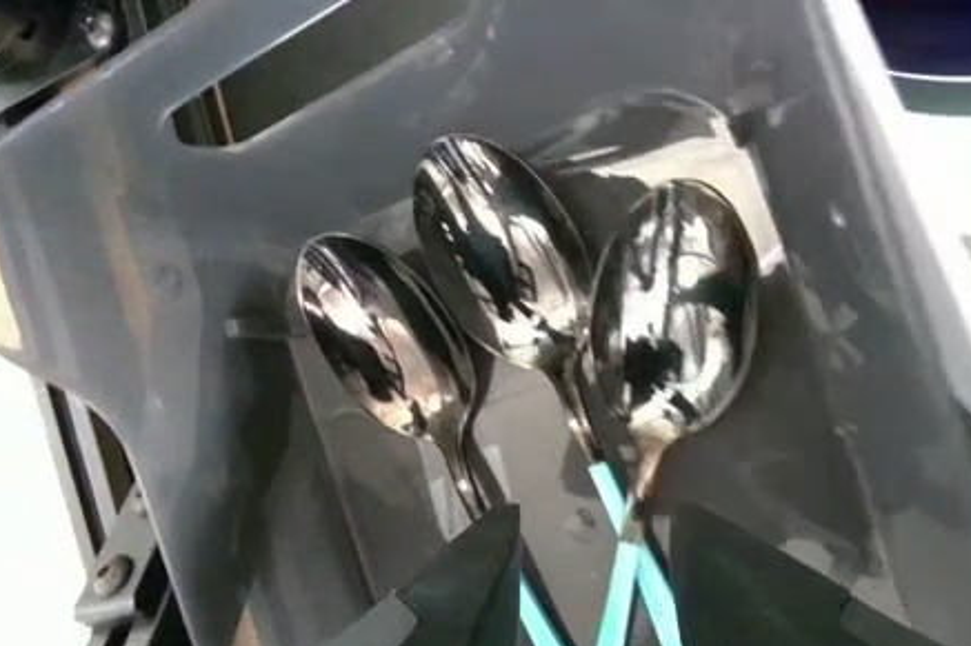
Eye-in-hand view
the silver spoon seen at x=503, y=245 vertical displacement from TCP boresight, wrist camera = 4 cm up
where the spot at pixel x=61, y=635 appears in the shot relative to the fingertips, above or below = below
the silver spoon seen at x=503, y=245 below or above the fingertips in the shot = above
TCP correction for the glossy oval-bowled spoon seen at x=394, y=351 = 4 cm left, 1 cm up
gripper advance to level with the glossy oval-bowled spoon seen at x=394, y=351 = 5 cm
